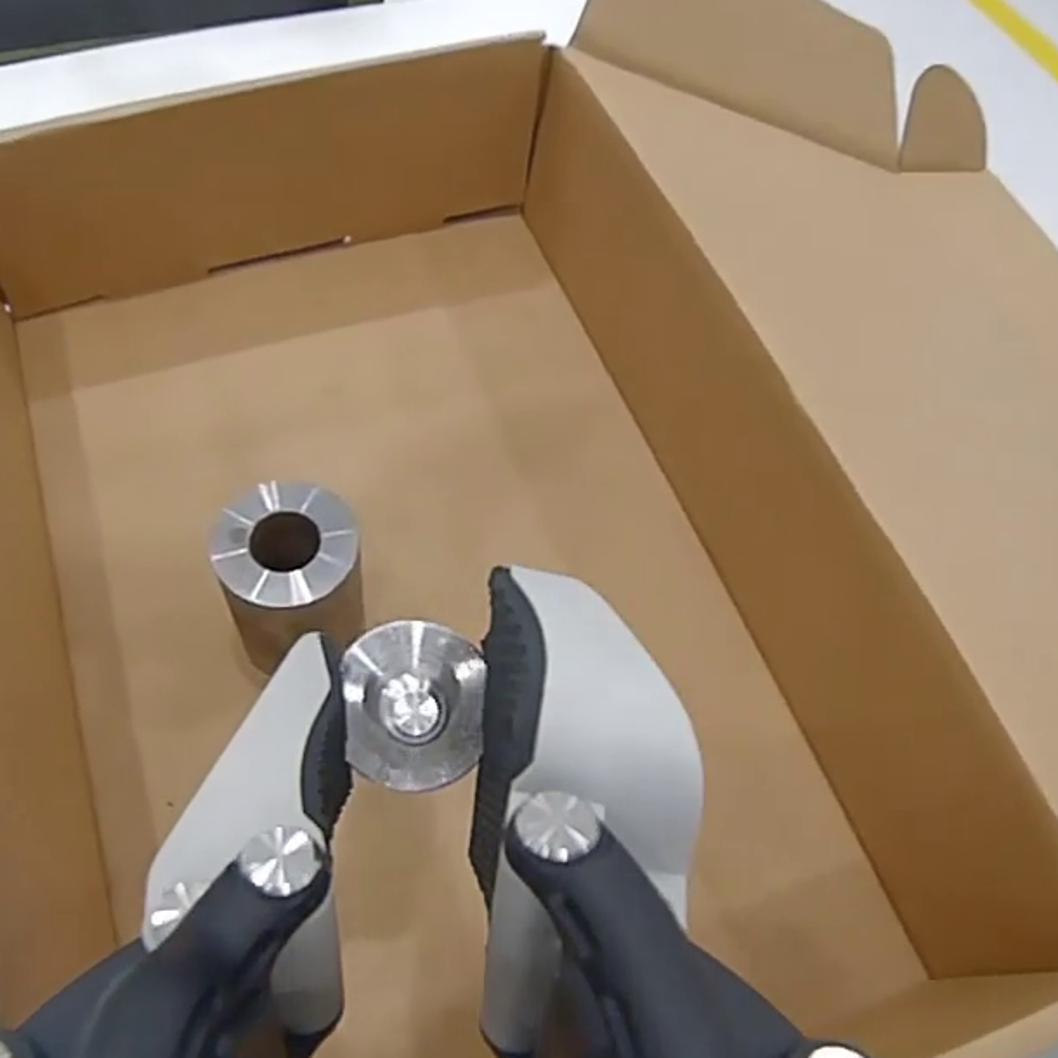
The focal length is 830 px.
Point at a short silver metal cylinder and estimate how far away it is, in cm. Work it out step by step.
Position in the image: (281, 543)
Edge pixels: (224, 592), (359, 542)
Size in pixels = √((359 − 224)² + (592 − 542)²) = 144 px
Real size ≈ 3.5 cm
Depth = focal length × real size / size in pixels = 830 × 3.5 / 144 = 20.2 cm
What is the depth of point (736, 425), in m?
0.239
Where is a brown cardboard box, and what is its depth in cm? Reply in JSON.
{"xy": [644, 309], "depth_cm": 26.8}
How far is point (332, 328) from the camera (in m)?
0.305
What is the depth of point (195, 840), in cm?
9.2
